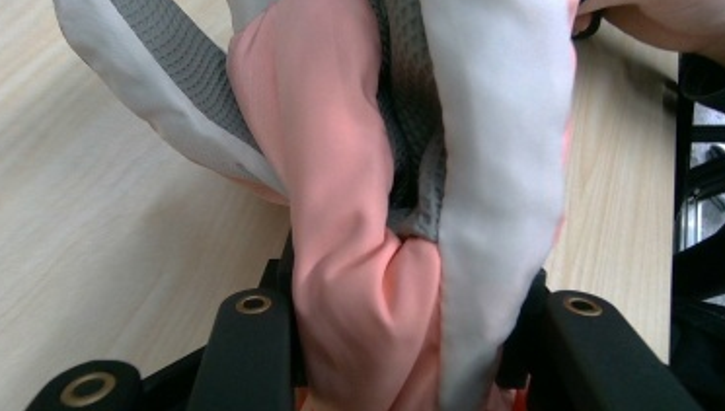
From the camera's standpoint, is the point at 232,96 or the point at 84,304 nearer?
the point at 232,96

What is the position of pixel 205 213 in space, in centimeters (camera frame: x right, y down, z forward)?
(-5.9, 0.3, 15.6)

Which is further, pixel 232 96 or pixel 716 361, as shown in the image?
pixel 716 361

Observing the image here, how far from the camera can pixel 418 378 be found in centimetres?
7.2

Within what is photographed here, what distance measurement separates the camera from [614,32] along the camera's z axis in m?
0.306

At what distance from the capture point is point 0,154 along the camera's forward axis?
138 millimetres

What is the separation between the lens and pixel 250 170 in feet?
0.281

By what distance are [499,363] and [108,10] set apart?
0.095 metres

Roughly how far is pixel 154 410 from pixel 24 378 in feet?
0.286

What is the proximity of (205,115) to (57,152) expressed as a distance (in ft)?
0.326

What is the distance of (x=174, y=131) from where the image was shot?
0.273 feet

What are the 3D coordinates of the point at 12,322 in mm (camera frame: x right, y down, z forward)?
(-105, 35, 123)

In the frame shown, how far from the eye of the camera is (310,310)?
0.071 m

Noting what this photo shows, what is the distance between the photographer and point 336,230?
0.071m

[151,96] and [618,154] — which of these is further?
[618,154]

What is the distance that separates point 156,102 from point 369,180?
0.145 feet

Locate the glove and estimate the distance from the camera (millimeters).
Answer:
(400,219), 74 millimeters

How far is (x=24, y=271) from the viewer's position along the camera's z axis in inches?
5.06
